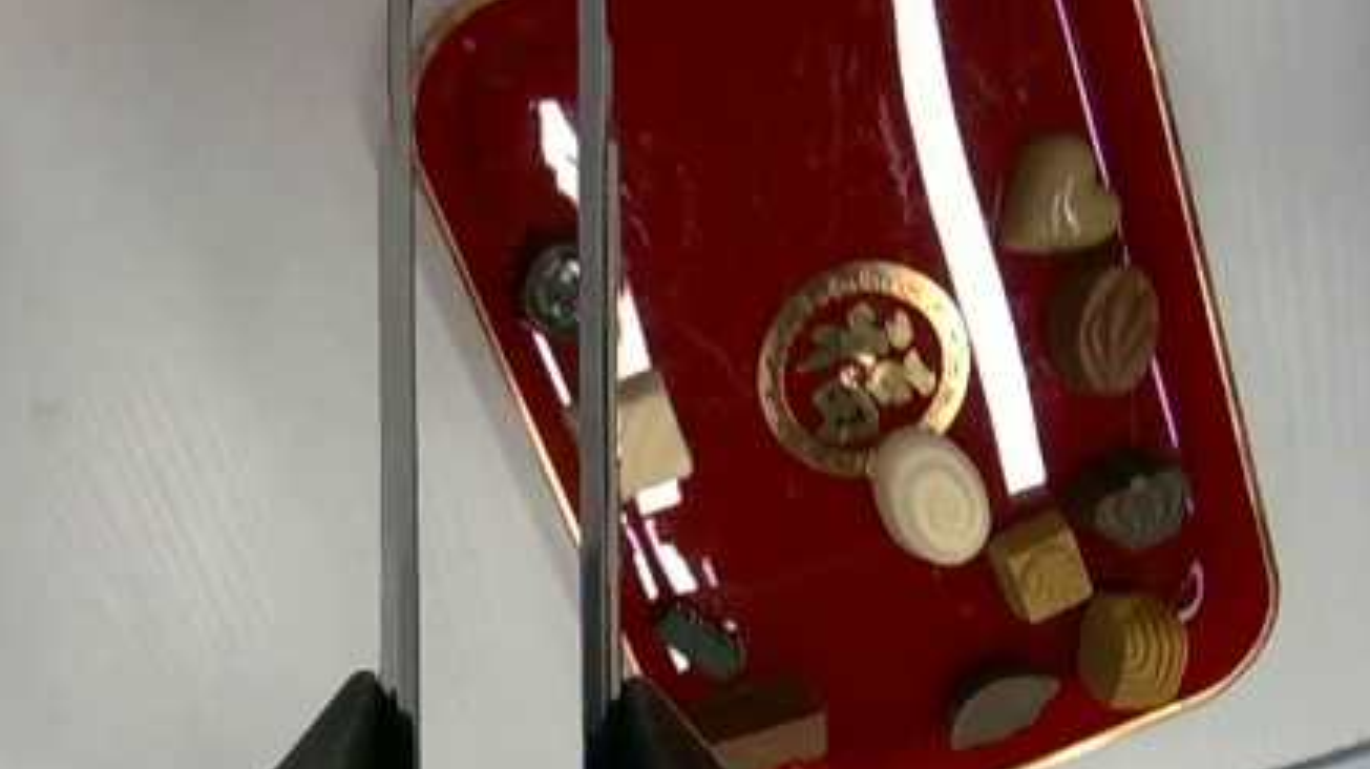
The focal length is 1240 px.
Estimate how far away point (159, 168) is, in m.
0.296
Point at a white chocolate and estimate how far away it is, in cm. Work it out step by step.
Pixel: (927, 486)
Edges: (909, 431), (954, 565)
Span in the image = sqrt((954 - 909)^2 + (565 - 431)^2) = 141 px
Physical span ≈ 3.7 cm
Distance from the camera = focal length * physical span / span in the image = 1240 * 3.7 / 141 = 32.5 cm
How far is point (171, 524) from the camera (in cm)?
32.6
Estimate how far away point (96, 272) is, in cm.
30.3
